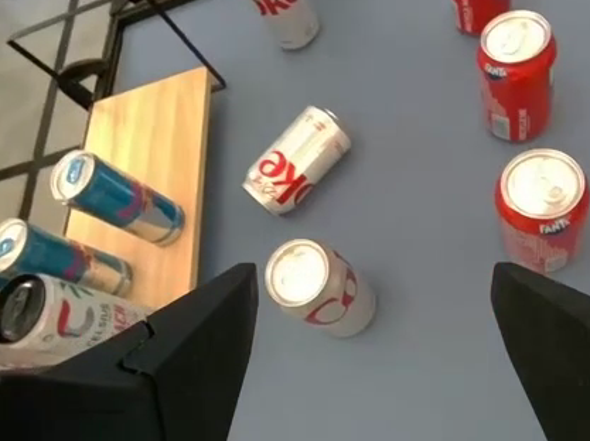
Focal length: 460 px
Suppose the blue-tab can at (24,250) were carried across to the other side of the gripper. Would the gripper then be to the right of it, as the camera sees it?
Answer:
no
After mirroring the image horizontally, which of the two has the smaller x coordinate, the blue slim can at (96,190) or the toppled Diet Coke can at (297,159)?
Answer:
the toppled Diet Coke can
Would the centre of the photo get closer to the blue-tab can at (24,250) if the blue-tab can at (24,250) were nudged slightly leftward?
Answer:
no
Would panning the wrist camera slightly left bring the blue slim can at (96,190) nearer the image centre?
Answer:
yes
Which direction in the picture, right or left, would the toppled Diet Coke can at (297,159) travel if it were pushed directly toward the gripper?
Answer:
right
